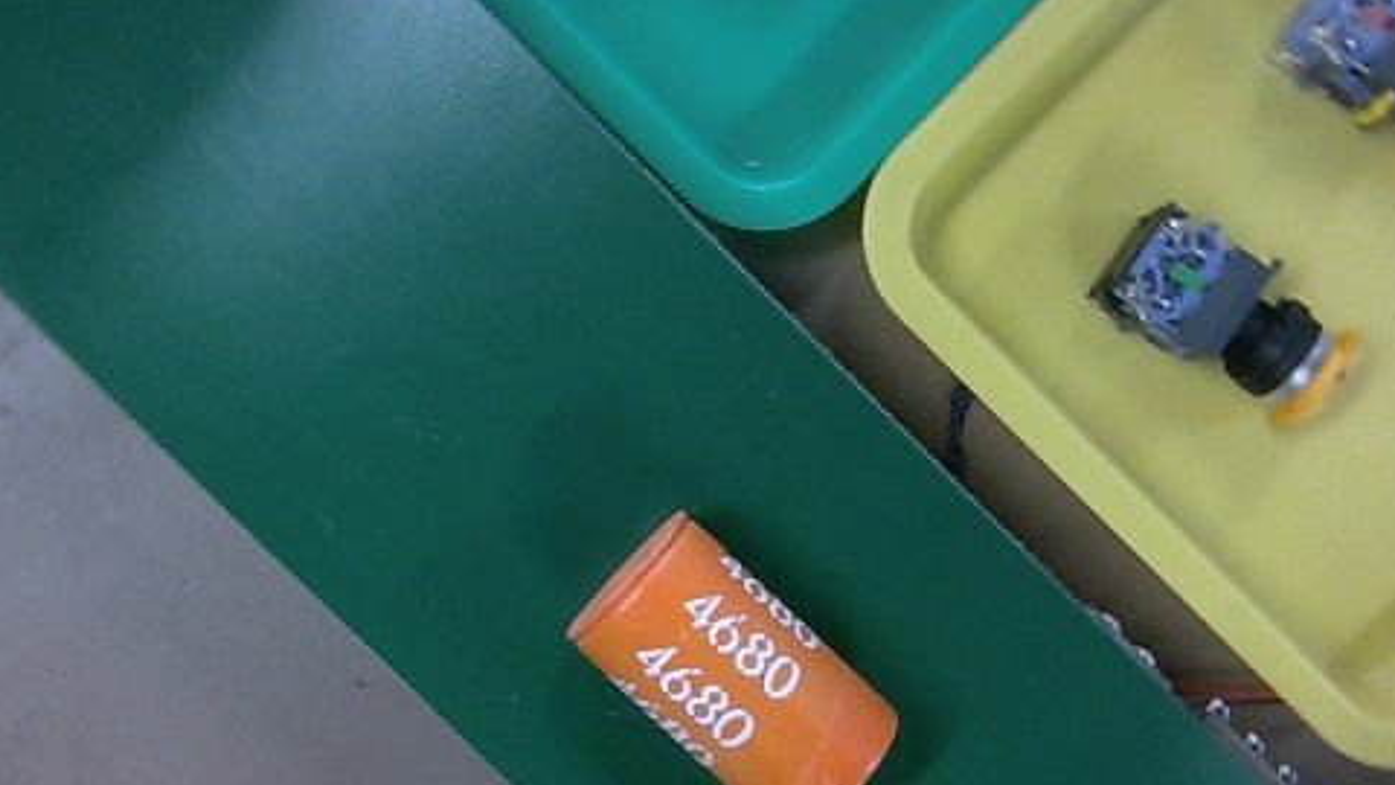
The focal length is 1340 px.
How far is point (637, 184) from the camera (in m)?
0.367
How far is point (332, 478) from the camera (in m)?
0.371
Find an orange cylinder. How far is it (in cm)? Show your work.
Pixel: (725, 667)
Edge pixels: (680, 742), (794, 618)
Size in pixels = sqrt((794 - 680)^2 + (742 - 618)^2) = 168 px
True size ≈ 4.4 cm
Distance = focal length * true size / size in pixels = 1340 * 4.4 / 168 = 35.1 cm
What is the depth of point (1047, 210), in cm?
43.8
